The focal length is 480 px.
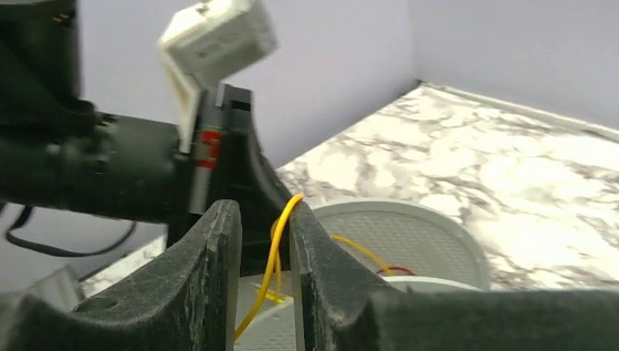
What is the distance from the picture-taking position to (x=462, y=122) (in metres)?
0.819

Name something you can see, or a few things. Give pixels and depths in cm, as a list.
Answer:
- spool [395, 236]: 31.1 cm

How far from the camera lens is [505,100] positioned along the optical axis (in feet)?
2.813

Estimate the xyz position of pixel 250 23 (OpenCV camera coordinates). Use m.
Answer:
(-0.025, -0.062, 0.194)

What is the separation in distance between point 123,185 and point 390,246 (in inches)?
6.67

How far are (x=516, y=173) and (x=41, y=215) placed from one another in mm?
678

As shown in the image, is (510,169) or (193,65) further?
(510,169)

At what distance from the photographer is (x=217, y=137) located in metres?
0.220

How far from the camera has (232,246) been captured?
0.126 metres

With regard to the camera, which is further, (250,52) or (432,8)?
(432,8)

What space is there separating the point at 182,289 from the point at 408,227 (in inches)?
9.59

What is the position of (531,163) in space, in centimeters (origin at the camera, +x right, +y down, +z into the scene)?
(31.3, -1.8, 69.7)

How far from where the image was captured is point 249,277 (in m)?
0.283

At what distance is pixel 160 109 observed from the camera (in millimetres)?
711

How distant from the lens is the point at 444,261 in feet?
1.038

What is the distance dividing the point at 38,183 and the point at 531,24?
74.2 centimetres

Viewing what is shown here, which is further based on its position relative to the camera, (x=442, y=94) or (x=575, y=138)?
(x=442, y=94)

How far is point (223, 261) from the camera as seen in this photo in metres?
0.107
